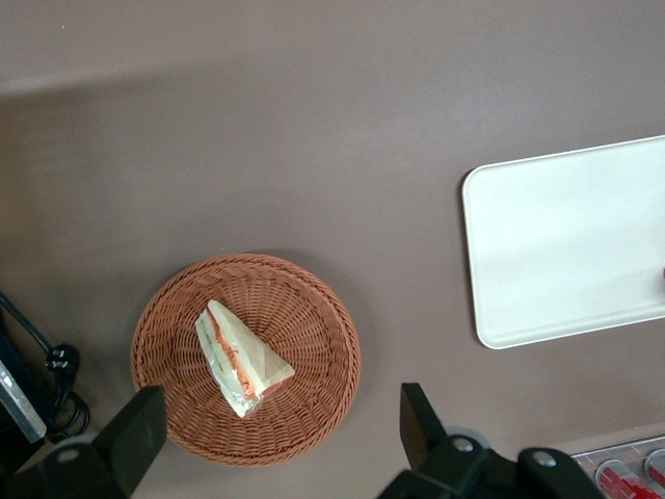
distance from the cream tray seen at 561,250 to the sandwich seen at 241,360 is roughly 46 cm
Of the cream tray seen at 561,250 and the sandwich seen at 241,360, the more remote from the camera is the cream tray.
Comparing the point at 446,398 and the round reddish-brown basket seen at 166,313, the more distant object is the point at 446,398.
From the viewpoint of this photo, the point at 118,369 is 57 cm away.
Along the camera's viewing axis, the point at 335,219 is 55 cm out.
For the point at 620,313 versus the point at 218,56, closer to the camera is the point at 218,56.
